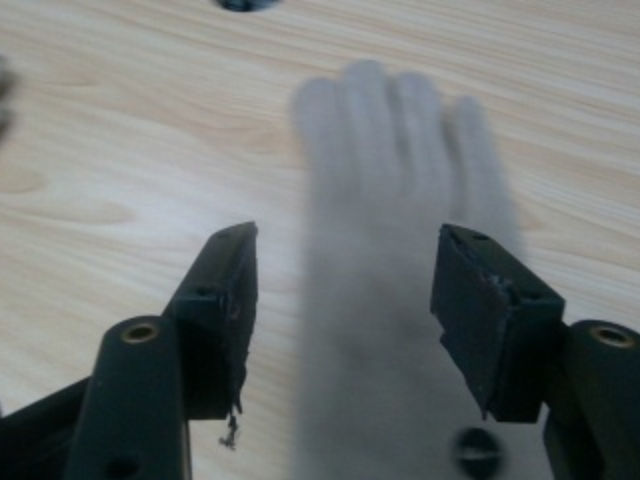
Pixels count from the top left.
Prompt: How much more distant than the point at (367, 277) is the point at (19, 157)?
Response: approximately 4.7 centimeters

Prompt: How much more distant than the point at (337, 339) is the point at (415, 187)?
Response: approximately 2.3 centimeters

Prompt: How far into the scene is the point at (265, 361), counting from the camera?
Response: approximately 15.9 centimeters

